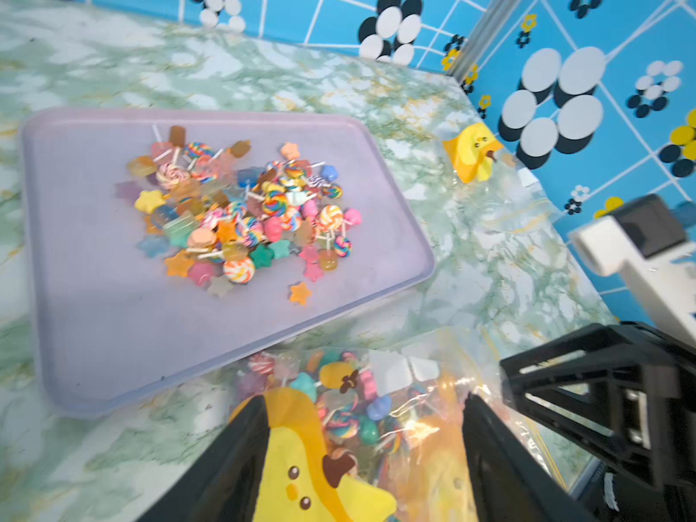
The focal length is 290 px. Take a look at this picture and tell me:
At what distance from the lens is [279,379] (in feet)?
0.821

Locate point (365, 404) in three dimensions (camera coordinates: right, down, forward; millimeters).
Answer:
(16, 111, 248)

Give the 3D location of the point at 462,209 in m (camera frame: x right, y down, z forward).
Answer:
(0.198, -0.085, 0.493)

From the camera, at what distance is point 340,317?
323 mm

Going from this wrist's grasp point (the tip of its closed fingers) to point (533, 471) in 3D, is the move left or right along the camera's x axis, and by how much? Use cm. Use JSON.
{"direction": "right", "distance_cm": 3.5}

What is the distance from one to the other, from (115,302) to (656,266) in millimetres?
374

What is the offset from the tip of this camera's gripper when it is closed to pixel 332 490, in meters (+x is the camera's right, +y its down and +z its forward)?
(-0.015, 0.101, 0.111)

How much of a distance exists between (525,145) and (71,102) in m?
0.786

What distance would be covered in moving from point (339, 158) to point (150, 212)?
0.805 ft

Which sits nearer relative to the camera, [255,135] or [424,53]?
[255,135]

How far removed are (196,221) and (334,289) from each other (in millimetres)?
153

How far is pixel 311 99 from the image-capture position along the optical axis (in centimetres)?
45.9

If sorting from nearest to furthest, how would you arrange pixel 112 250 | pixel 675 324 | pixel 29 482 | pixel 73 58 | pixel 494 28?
pixel 675 324
pixel 29 482
pixel 112 250
pixel 73 58
pixel 494 28

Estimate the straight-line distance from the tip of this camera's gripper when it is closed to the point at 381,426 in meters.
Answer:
0.173

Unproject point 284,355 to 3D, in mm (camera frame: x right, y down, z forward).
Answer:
(-57, 80, 274)

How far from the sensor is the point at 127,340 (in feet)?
0.794

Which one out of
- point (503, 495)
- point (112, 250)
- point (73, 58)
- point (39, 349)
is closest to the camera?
point (503, 495)

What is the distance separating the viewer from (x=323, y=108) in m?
0.460

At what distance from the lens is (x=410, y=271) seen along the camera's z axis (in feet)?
1.261

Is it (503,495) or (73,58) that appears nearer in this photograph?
(503,495)

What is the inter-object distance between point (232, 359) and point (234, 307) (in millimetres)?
47

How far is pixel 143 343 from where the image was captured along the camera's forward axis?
0.805 ft

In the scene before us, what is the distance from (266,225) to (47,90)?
0.843 feet

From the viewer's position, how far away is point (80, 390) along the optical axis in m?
0.220

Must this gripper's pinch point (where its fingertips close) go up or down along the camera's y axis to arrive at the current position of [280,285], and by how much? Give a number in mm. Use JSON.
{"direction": "up", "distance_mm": 23}

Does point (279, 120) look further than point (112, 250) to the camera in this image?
Yes

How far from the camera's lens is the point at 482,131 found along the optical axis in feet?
1.587
